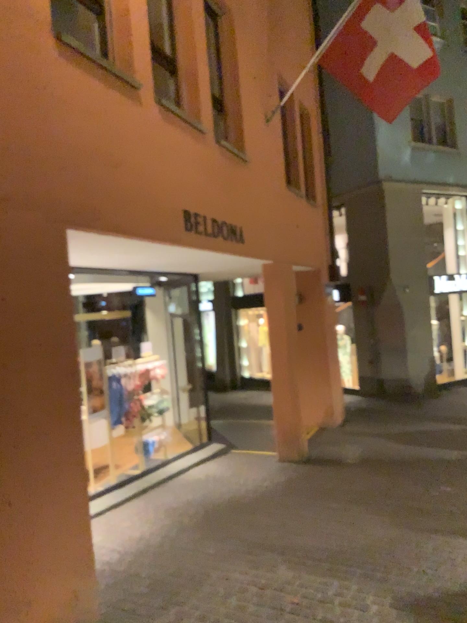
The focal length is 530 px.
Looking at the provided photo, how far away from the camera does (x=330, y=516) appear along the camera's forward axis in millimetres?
4578

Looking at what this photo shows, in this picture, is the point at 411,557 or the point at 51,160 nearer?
the point at 51,160

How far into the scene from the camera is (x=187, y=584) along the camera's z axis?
3371 millimetres

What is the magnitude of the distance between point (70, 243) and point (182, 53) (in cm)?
253

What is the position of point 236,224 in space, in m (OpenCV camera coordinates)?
(0.03, -0.74, 4.85)

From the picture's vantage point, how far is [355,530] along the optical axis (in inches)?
167

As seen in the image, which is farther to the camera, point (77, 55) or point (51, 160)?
point (77, 55)

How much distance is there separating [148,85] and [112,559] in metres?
3.36

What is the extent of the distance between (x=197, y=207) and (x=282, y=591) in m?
2.78

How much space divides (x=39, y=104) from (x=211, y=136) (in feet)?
7.42

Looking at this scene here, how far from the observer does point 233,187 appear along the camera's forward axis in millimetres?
4871

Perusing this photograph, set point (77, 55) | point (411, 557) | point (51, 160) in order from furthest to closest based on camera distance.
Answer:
point (411, 557)
point (77, 55)
point (51, 160)

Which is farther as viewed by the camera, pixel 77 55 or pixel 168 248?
pixel 168 248

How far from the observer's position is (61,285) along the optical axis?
103 inches

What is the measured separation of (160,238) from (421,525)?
3124 millimetres

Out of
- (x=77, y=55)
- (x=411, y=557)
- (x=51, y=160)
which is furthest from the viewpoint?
(x=411, y=557)

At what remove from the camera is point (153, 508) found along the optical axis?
15.8 feet

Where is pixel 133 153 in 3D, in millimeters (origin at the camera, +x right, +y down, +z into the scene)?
(-637, -977, 3398)

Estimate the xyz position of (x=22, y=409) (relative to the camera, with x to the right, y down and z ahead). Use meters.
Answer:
(-0.95, 0.47, 2.37)

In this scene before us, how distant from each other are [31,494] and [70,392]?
1.68 ft

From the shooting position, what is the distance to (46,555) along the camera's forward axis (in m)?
2.40

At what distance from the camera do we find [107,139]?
10.3ft

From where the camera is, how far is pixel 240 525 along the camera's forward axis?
4371 millimetres
